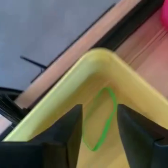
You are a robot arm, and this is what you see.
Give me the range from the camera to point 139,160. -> It's roughly 7.1 centimetres from the lens.
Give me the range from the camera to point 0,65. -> It's roughly 118.1 centimetres from the lens.
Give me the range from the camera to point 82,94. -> It's roughly 18.9 centimetres from the lens.
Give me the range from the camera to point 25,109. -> It's roughly 17.8 centimetres from the lens.
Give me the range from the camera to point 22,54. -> It's roughly 116.6 centimetres from the lens.
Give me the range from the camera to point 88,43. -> It's roughly 19.0 centimetres from the lens.
